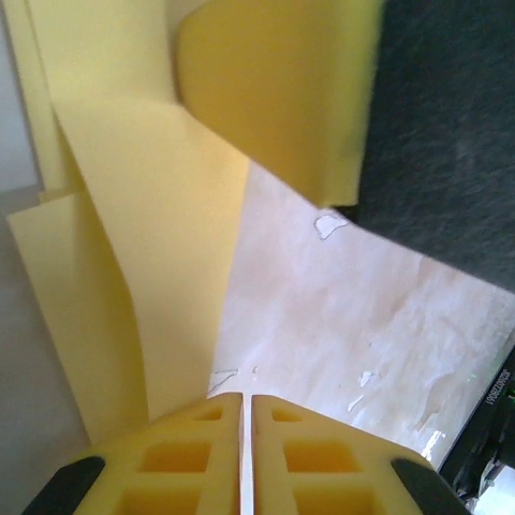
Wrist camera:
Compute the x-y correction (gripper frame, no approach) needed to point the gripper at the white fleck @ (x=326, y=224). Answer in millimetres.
22 mm right; 29 mm up

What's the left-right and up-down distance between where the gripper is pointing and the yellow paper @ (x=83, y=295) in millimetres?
28 mm left; 35 mm up

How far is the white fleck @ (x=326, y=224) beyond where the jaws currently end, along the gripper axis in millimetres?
42 mm

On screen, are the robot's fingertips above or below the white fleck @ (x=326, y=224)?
below

